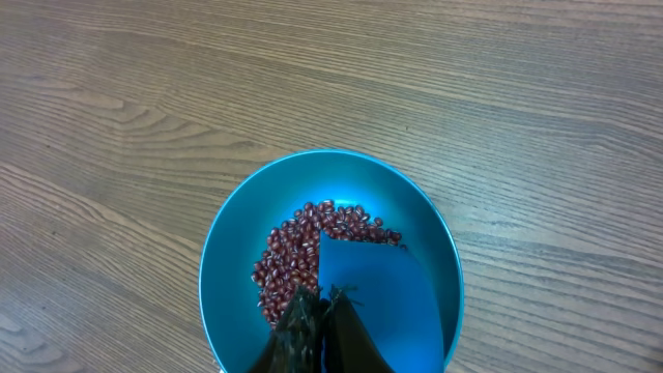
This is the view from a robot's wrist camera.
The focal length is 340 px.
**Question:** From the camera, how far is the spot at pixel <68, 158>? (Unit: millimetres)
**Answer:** 406 mm

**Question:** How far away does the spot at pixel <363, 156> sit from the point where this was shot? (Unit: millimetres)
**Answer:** 207 mm

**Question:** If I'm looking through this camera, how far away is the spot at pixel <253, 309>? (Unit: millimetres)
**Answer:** 253 mm

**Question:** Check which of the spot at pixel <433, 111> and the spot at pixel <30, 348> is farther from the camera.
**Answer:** The spot at pixel <30, 348>

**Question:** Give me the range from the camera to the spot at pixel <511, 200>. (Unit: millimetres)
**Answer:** 278 mm

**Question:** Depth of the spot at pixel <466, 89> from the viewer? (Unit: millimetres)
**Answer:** 303 mm

